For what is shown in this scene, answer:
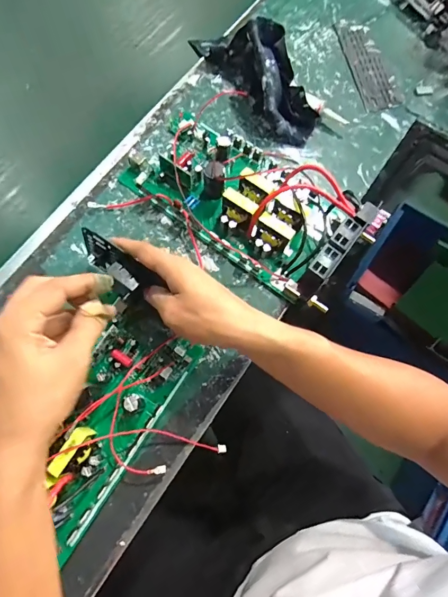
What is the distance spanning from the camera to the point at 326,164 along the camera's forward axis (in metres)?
0.454

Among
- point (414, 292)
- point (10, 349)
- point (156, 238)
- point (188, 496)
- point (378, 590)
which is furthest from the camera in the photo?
point (414, 292)

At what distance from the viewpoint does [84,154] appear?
0.735 metres

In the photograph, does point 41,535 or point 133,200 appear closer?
point 41,535

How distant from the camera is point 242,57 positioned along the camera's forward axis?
46.5cm

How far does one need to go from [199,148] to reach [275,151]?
96 mm

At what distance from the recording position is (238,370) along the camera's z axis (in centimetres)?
38.0

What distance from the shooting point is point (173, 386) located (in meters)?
0.369

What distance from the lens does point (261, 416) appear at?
54.3 centimetres

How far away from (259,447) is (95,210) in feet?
1.336

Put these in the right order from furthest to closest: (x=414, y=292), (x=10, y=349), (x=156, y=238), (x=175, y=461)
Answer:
(x=414, y=292)
(x=156, y=238)
(x=175, y=461)
(x=10, y=349)

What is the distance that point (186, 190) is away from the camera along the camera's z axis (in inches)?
16.89

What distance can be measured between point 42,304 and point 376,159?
1.391ft

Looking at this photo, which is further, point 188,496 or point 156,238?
point 188,496

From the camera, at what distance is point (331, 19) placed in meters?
0.515

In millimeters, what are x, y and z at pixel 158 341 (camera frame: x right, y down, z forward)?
(-71, 46, 384)

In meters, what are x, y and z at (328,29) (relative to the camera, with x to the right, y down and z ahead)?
(0.149, -0.383, 0.507)

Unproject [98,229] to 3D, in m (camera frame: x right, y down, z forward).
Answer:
(-0.147, -0.080, 0.418)

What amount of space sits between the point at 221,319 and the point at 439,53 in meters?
0.525

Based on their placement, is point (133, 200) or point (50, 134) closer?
point (133, 200)

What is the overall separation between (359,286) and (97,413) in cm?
85.2

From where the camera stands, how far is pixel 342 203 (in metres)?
0.380

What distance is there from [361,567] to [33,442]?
1.005 ft
